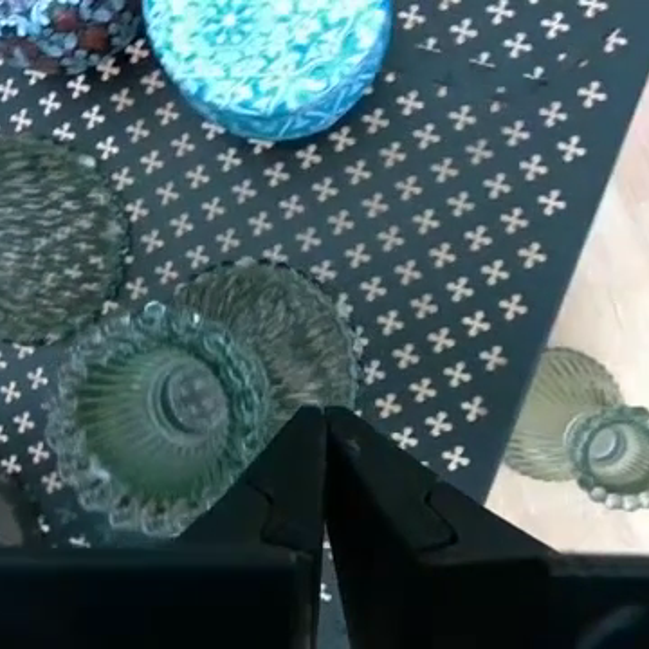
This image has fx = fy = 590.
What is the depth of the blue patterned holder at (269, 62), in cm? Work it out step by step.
Real size ~ 5.5 cm
Opposite edges: (164, 70), (377, 70)
Size in pixels = 377 - 164 = 213 px
Distance = focal length * real size / size in pixels = 590 * 5.5 / 213 = 15.2 cm
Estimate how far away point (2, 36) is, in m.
0.153
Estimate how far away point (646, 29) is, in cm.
16.3
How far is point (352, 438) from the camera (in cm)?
8.9
